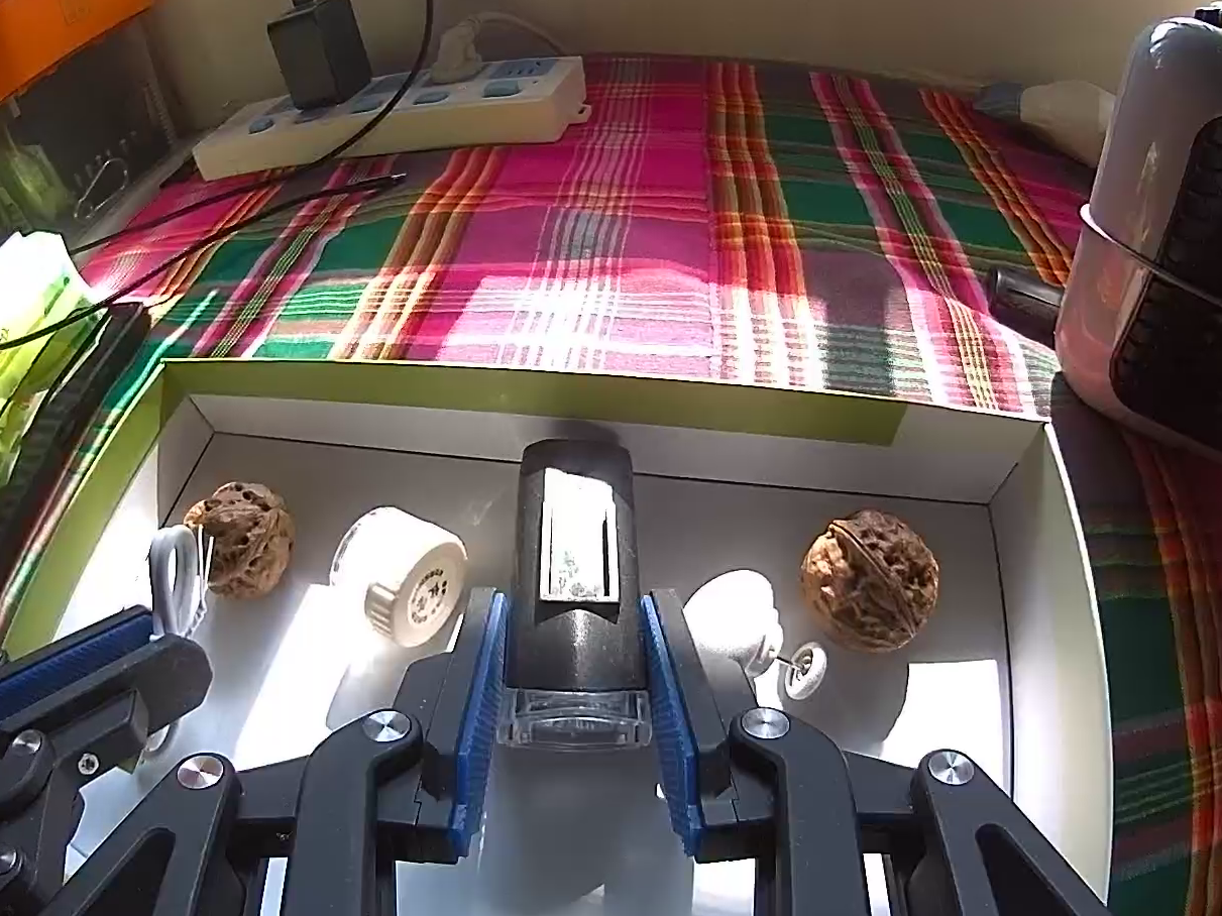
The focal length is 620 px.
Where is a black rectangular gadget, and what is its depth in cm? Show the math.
Pixel: (577, 562)
Endpoints: (513, 594), (638, 594)
Apparent size = 638 - 513 = 125 px
Physical size ≈ 2.4 cm
Depth = focal length × physical size / apparent size = 620 × 2.4 / 125 = 11.9 cm
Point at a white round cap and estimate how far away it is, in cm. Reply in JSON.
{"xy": [411, 577], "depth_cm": 12.0}
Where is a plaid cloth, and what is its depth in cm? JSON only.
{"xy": [653, 229], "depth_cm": 22.6}
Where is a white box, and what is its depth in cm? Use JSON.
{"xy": [1067, 582], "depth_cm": 9.4}
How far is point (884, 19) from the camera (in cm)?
29.4
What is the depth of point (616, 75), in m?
0.340
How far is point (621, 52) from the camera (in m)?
0.362
